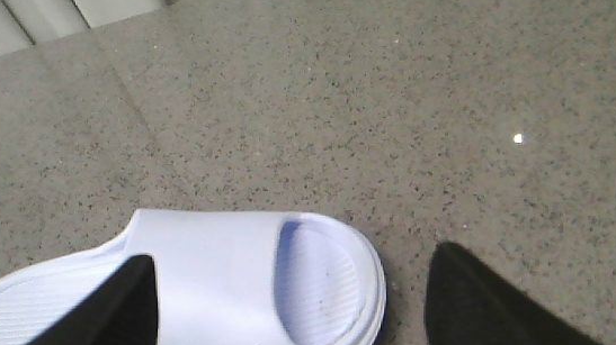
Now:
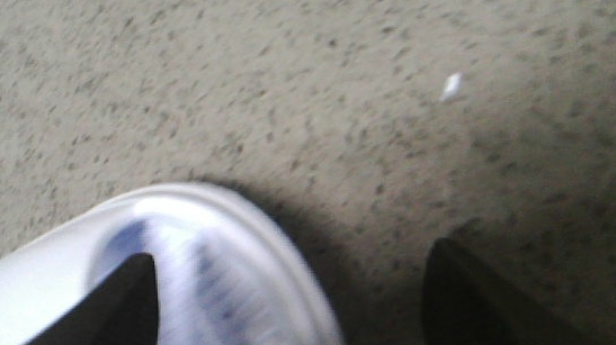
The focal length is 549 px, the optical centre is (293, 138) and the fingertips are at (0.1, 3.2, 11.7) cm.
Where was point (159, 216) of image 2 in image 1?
[311, 222]
